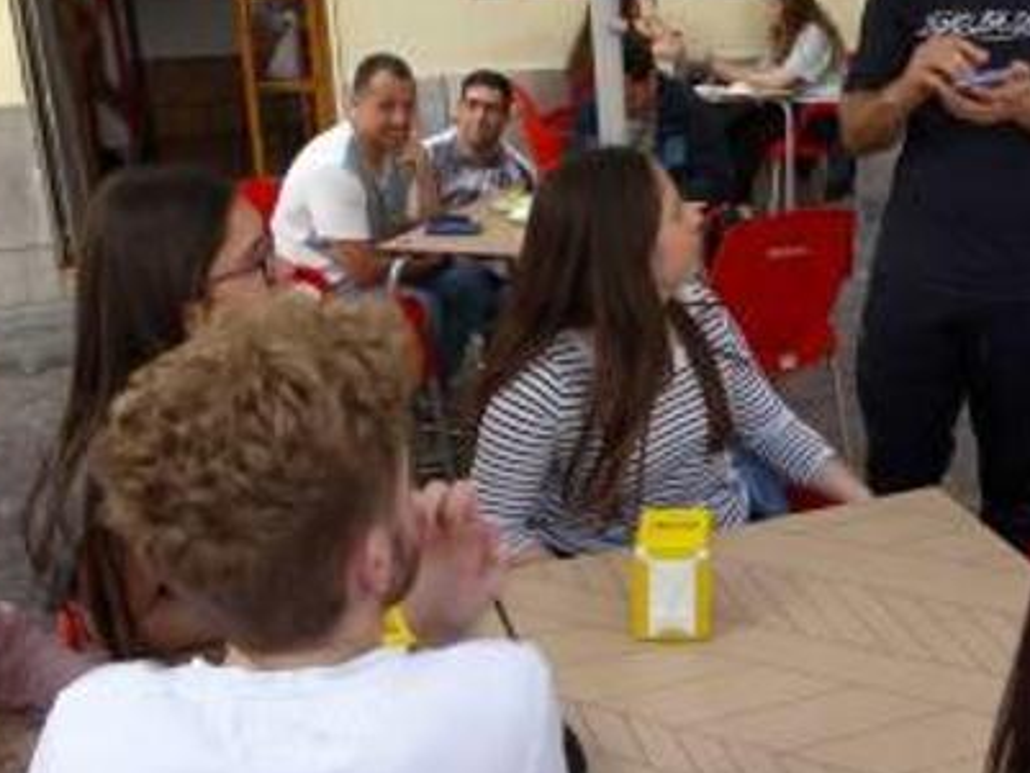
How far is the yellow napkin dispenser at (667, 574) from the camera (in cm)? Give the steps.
Edges: (672, 506), (672, 641)
Actual span: about 17.7 cm
Span in pixels = 641 - 506 = 135 px
Focal length: about 1470 px
Distance from the camera = focal length * actual span / span in pixels = 1470 * 17.7 / 135 = 192.7 cm
